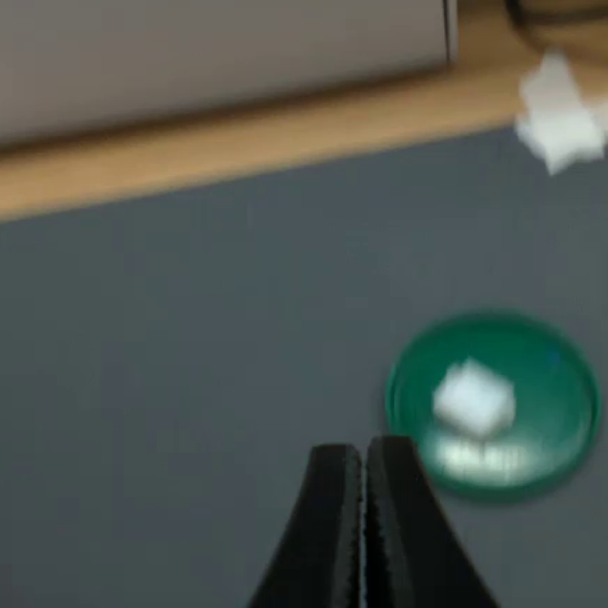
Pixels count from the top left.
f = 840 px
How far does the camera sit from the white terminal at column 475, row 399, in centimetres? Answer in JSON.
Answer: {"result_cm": 33.7}
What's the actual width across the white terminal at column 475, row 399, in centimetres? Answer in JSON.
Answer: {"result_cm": 3.2}
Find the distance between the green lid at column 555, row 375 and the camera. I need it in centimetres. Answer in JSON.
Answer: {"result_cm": 34.3}
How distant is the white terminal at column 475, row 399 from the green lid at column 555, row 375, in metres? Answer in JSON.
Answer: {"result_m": 0.035}
